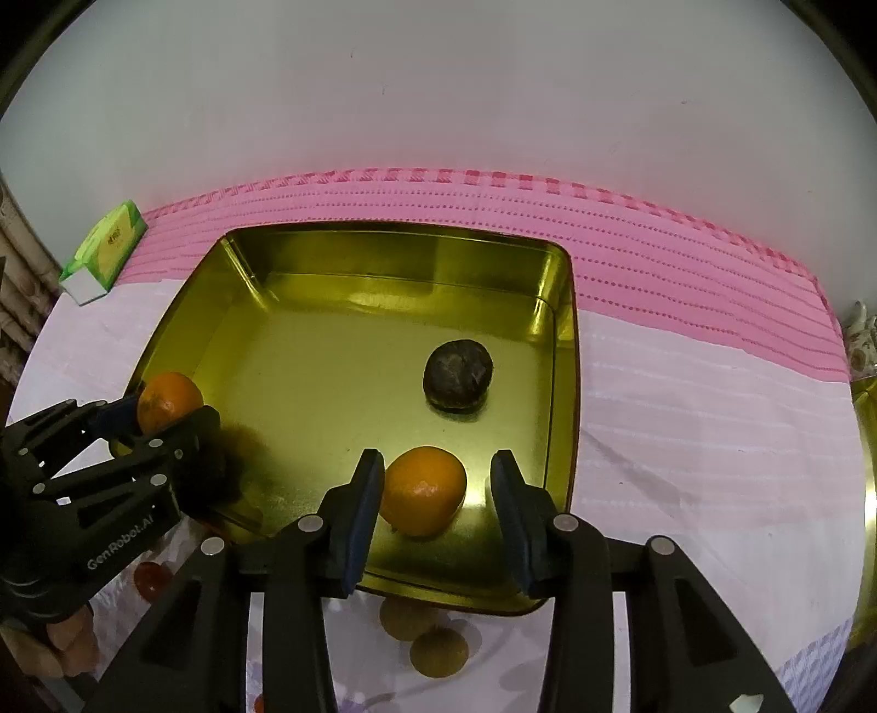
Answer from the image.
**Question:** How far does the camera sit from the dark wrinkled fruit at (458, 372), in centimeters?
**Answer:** 16.1 cm, roughly.

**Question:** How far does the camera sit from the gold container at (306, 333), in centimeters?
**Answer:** 20.8 cm, roughly.

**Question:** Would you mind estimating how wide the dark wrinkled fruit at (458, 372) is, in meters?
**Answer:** 0.033 m

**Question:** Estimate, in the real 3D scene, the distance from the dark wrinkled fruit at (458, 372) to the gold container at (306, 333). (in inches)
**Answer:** Close to 4.3 in.

